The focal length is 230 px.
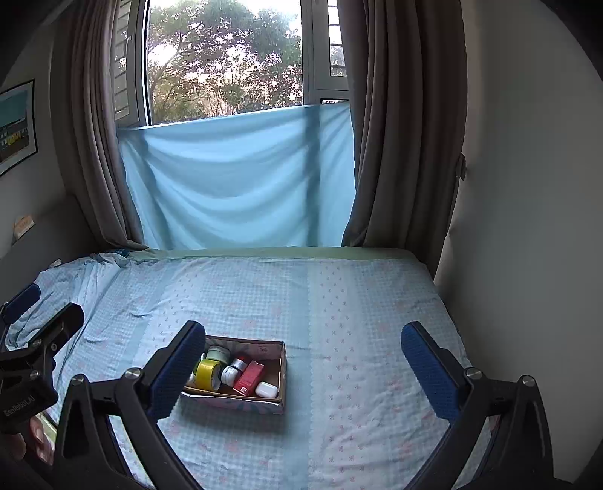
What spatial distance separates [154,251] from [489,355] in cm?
155.0

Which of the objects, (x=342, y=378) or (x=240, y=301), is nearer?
(x=342, y=378)

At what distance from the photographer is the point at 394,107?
2.050ft

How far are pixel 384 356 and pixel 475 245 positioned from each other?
1.814 feet

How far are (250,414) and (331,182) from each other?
98.1cm

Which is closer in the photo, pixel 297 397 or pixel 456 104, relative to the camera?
pixel 297 397

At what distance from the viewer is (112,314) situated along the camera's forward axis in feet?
2.29

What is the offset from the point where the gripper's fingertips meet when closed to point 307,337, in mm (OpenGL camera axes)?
(16, -200, -535)

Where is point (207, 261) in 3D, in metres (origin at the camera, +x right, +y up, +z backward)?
(-0.408, -0.013, -0.949)

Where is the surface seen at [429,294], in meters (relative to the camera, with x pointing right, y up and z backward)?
(0.482, -0.135, -0.773)

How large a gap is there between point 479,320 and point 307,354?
2.151 feet

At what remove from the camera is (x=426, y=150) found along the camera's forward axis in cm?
74.3

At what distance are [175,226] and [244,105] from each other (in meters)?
0.78

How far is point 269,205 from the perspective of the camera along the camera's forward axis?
1.12 metres

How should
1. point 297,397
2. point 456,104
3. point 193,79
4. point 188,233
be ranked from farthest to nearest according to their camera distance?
point 188,233
point 193,79
point 456,104
point 297,397

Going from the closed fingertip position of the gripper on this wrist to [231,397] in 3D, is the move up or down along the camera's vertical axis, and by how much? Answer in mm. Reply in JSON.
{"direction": "down", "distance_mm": 274}

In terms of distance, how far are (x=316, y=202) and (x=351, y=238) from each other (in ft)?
0.82

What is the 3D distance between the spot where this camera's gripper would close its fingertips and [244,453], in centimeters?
51.4

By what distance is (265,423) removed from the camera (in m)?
0.46

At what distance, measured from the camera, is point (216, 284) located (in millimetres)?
850

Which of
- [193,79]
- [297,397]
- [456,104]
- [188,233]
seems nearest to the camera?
[297,397]

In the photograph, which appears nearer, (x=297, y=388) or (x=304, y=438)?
(x=304, y=438)

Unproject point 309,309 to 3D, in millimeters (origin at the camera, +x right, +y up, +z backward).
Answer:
(26, -167, -749)

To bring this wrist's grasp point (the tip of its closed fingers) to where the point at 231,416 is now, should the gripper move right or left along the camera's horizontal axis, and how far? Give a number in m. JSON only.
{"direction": "left", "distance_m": 0.179}

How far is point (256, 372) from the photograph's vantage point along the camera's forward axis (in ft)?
1.77

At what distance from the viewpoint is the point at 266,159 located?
985mm

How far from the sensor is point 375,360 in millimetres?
588
